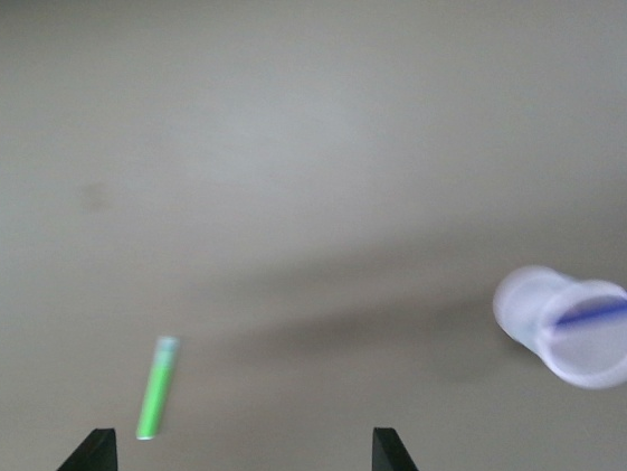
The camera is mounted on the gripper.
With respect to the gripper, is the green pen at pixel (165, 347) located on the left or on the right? left
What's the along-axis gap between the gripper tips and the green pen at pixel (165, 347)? roughly 0.335 m
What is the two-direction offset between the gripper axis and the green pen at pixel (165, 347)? left: 0.114 m, down: 0.053 m
